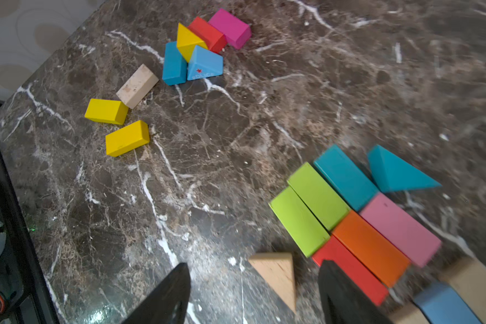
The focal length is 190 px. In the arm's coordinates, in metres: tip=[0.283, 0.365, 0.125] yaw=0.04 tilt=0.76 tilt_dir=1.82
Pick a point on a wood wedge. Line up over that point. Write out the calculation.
Wood wedge: at (275, 273)
Spot straight below the gripper: (276, 245)
Error right in the picture ≈ 0.002 m
Error up in the picture ≈ -0.019 m
Picture right, in the arm's axes = (cos(yaw), sin(yaw)) = (cos(0.04), sin(0.04)) = (0.999, 0.040)
Picture up, in the arm's axes = (-sin(yaw), cos(yaw)) = (-0.040, 0.999)
Move = error right · picture right + error up · picture up = 0.002 · (0.999, 0.040) + (-0.019) · (-0.040, 0.999) = (0.003, -0.019) m
Target = tip + move = (0.283, 0.365) + (0.003, -0.019) = (0.286, 0.346) m
Length of the move = √(0.003² + (-0.019)²) = 0.019 m
Lined up to begin with (within 0.02 m)? 0.019 < 0.02, so yes
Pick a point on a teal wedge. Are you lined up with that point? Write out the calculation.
Teal wedge: at (393, 172)
Spot straight below the gripper: (276, 245)
Error right in the picture ≈ 0.109 m
Error up in the picture ≈ 0.063 m
Picture right, in the arm's axes = (cos(yaw), sin(yaw)) = (cos(0.04), sin(0.04)) = (0.999, 0.040)
Picture up, in the arm's axes = (-sin(yaw), cos(yaw)) = (-0.040, 0.999)
Move = error right · picture right + error up · picture up = 0.109 · (0.999, 0.040) + 0.063 · (-0.040, 0.999) = (0.106, 0.067) m
Target = tip + move = (0.283, 0.365) + (0.106, 0.067) = (0.389, 0.432) m
Length of the move = √(0.106² + 0.067²) = 0.125 m
Lined up (within 0.02 m)? 0.125 ≥ 0.02, so no
